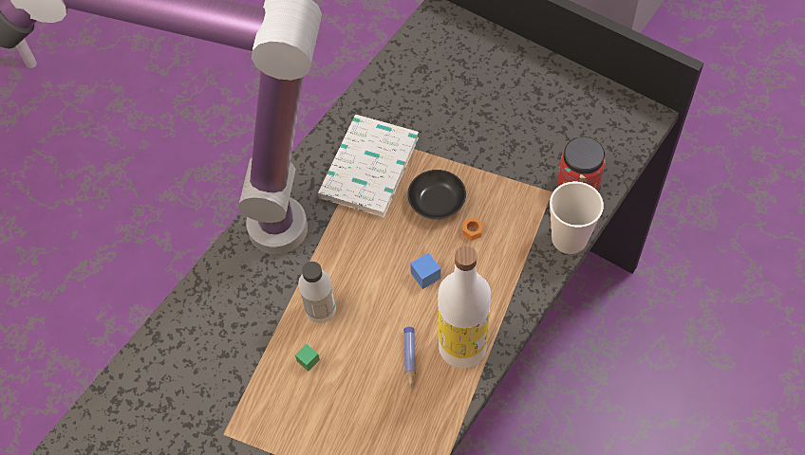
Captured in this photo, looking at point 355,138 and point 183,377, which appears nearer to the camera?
point 183,377

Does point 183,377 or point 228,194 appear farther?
point 228,194

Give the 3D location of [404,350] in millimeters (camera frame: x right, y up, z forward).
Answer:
(4, -194, 1691)

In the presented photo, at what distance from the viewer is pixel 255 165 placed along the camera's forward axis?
5.299 feet

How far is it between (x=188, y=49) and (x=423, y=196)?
122.3 centimetres

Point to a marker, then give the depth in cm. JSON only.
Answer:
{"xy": [409, 354], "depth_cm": 168.3}

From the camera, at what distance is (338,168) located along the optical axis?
1.862m

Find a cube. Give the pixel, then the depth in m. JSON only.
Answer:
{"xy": [425, 270], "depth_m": 1.735}

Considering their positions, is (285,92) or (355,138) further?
(355,138)

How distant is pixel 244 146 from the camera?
104.80 inches

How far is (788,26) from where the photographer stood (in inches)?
110.04

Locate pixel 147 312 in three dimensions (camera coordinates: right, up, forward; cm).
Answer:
(-58.0, -19.3, 244.0)

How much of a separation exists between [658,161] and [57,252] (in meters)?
1.398

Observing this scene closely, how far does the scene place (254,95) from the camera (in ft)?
8.993

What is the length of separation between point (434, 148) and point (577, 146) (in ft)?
0.869

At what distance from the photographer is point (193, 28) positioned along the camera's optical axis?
4.563 feet

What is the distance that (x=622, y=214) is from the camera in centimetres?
228.3

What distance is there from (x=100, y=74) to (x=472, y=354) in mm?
1573

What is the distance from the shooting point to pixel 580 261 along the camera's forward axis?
70.39 inches
